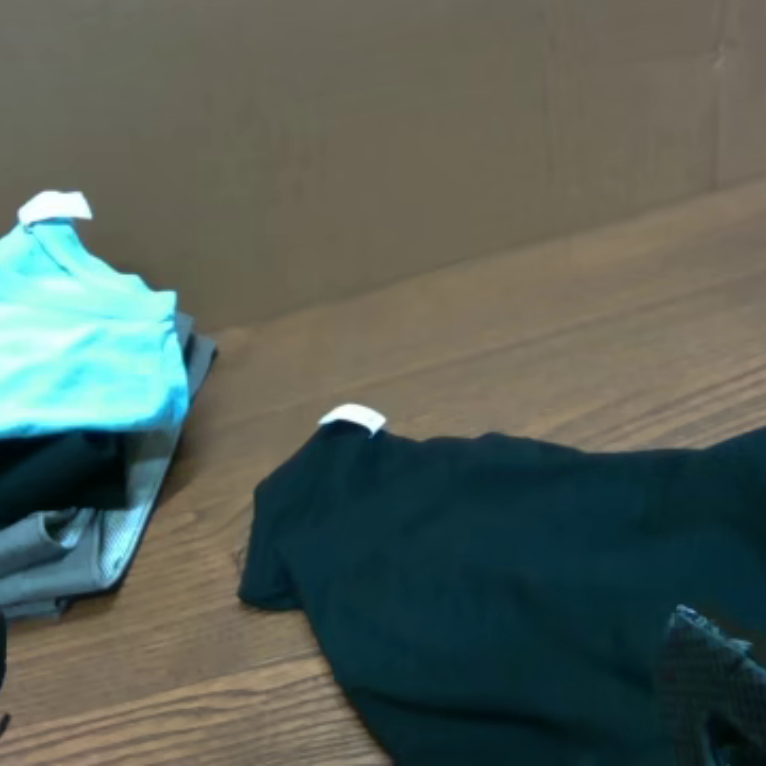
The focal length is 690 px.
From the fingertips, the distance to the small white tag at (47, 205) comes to 43.5 centimetres.
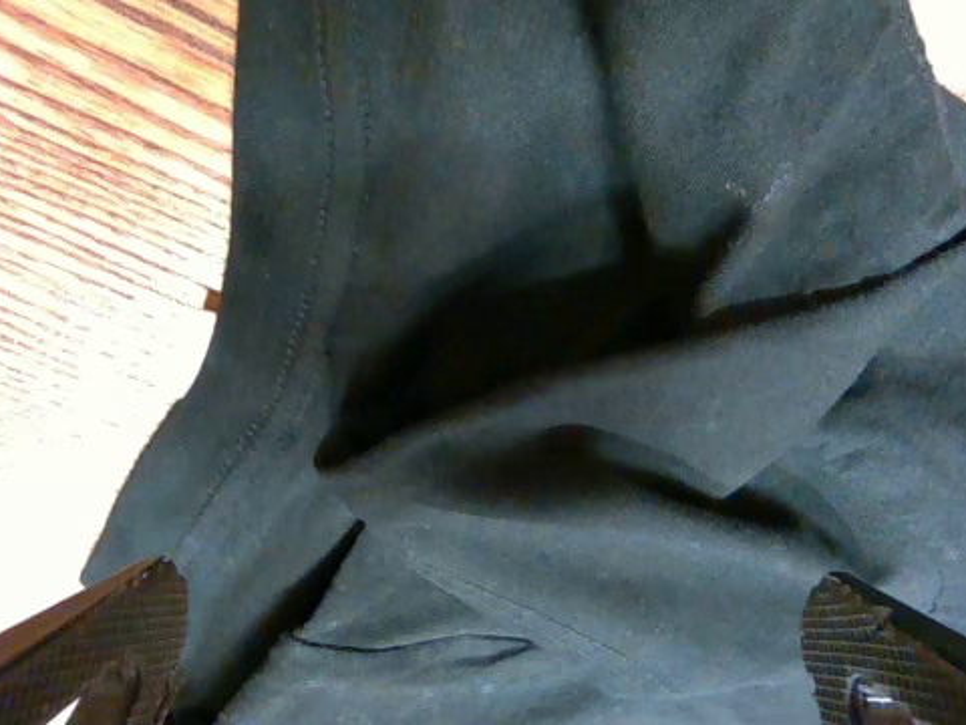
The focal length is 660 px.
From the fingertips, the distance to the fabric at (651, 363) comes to 7.2 centimetres.
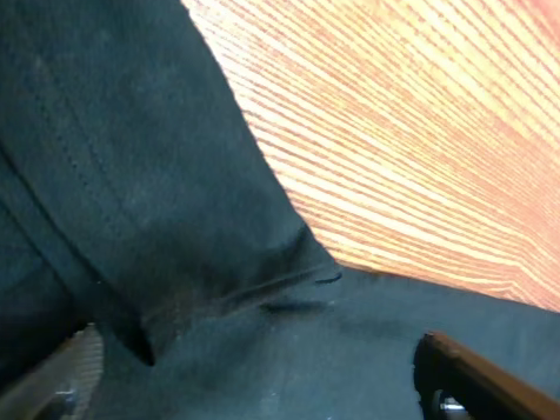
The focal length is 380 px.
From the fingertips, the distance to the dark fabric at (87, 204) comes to 6.0 centimetres.
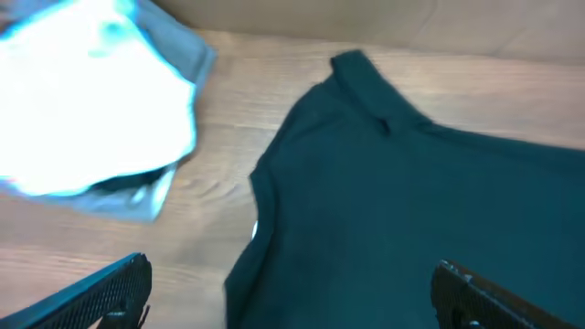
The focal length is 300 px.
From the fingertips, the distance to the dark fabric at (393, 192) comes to 37.9 centimetres.
